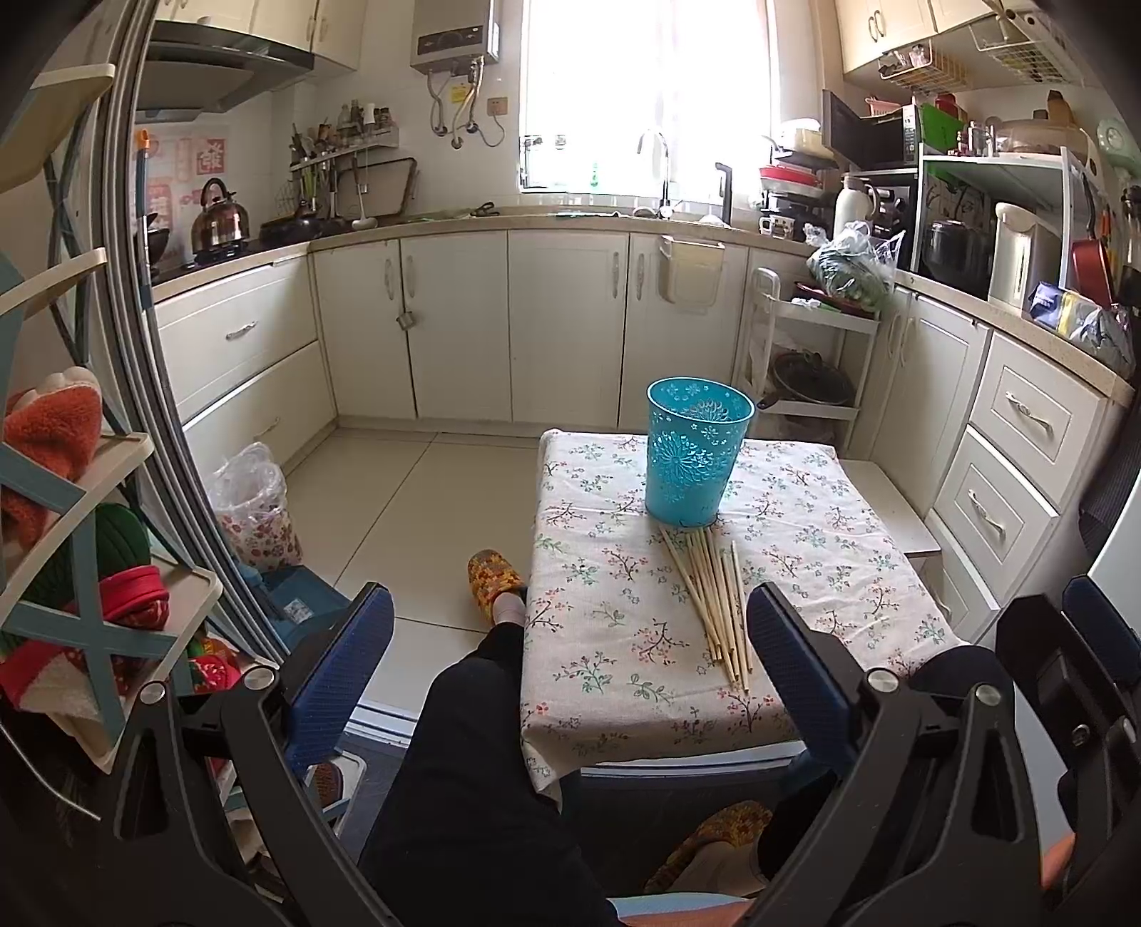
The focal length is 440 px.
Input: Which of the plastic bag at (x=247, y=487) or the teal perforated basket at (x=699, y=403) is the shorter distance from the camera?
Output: The teal perforated basket
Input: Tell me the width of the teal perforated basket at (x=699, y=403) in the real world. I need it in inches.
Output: Around 4.2 in
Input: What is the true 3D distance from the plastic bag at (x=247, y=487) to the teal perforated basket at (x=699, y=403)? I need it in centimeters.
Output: Around 99.1 cm
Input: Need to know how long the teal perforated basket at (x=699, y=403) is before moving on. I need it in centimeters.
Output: Around 19.2 cm
